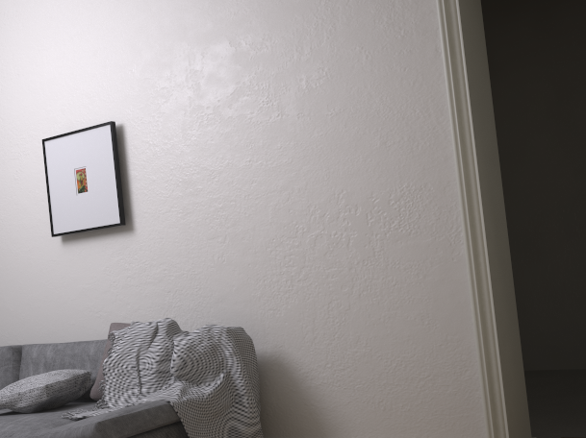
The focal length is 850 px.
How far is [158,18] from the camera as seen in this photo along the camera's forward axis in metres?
4.58

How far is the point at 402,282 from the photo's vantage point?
3.78m

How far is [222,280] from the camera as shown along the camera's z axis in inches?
171

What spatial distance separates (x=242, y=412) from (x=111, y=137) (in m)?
1.75

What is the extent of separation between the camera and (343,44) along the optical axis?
3.94m

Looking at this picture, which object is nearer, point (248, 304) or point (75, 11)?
point (248, 304)

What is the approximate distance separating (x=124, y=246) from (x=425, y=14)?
2.09 m

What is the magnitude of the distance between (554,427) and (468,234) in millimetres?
1631

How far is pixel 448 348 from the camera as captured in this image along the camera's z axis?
366 centimetres

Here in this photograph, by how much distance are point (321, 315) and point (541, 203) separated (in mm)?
3411

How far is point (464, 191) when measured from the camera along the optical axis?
359cm

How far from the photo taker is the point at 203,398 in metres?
3.72

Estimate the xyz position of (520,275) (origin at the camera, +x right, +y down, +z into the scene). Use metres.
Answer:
(1.85, 0.46, 6.92)

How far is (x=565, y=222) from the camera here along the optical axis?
672 centimetres

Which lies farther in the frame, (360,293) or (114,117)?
(114,117)

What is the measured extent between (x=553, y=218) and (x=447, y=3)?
3549mm

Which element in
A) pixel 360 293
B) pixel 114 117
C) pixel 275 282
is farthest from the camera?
pixel 114 117

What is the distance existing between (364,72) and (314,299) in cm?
108

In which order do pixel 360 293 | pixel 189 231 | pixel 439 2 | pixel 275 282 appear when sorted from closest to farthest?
pixel 439 2 → pixel 360 293 → pixel 275 282 → pixel 189 231

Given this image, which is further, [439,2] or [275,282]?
[275,282]

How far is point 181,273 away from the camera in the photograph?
4.50 metres

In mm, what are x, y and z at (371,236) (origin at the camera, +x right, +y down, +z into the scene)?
(358, 81, 3866)

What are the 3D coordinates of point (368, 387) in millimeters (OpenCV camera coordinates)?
(344, 774, 3882)
